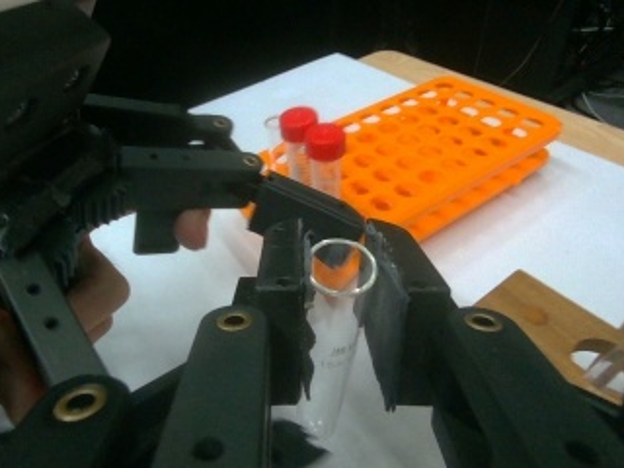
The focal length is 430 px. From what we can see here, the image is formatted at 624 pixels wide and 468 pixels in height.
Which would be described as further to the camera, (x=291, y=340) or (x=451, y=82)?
(x=451, y=82)

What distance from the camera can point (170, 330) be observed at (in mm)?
273

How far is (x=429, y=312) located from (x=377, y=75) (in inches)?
20.04

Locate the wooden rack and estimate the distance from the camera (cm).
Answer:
(545, 314), 16.7 cm

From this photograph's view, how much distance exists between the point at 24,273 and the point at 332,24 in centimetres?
150.1

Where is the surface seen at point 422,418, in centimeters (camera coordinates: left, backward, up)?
(-5.7, -22.5, -9.7)

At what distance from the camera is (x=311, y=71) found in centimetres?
55.4

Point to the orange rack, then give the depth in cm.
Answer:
(453,147), 32.1 cm

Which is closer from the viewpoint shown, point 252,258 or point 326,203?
point 326,203

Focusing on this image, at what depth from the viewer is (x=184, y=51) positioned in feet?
3.436

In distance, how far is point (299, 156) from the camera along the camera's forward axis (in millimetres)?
226

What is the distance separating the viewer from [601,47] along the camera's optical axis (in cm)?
163.8

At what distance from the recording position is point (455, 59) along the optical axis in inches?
58.31

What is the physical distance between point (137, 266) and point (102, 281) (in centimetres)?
17.2

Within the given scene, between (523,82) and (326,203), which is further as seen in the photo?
(523,82)

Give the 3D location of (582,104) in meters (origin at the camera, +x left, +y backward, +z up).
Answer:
(-1.037, -1.671, 0.500)

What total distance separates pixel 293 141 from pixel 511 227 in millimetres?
195

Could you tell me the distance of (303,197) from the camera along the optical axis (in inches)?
5.68

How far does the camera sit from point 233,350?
6.2 centimetres
